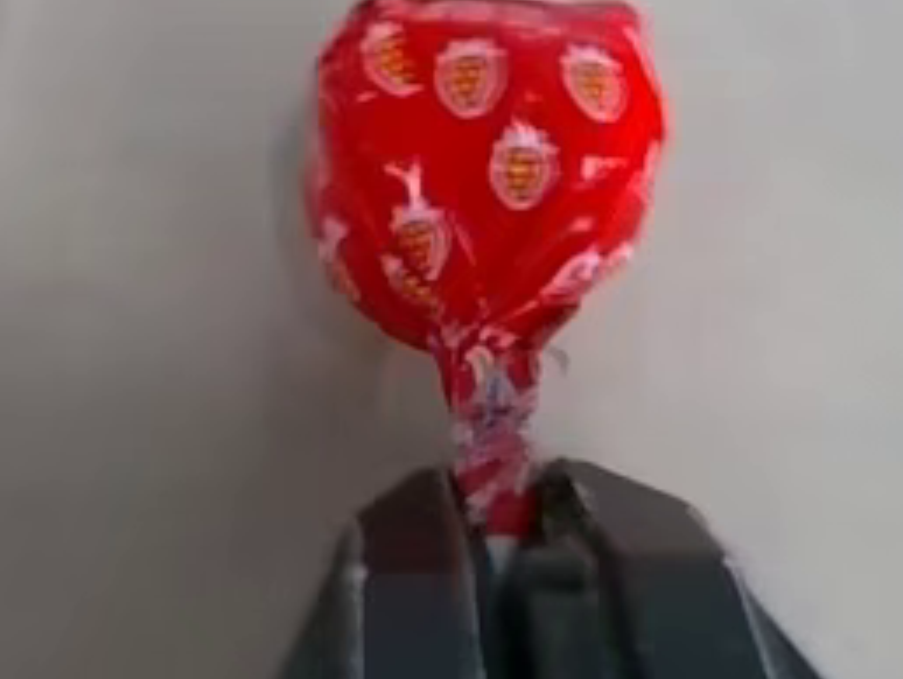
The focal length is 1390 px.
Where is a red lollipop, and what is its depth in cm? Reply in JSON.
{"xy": [488, 145], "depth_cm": 10.0}
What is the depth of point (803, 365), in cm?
11.3
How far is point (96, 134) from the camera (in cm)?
12.0
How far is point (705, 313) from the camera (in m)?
0.115
